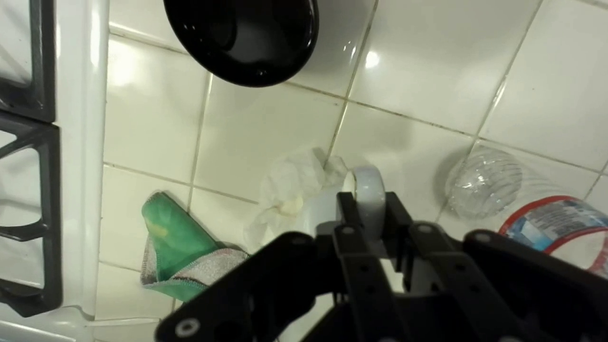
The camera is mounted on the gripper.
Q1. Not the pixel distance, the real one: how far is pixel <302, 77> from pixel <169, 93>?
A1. roughly 11.2 cm

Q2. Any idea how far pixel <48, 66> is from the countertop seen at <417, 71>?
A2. 30.0 cm

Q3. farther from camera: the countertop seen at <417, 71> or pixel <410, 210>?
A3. I think pixel <410, 210>.

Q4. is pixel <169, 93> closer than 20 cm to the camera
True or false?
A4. false

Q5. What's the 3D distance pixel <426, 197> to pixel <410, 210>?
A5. About 1.8 cm.

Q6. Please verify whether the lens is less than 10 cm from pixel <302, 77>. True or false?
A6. false

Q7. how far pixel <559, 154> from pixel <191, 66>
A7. Somewhere around 30.6 cm.

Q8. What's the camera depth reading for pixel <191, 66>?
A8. Maybe 27.8 cm.

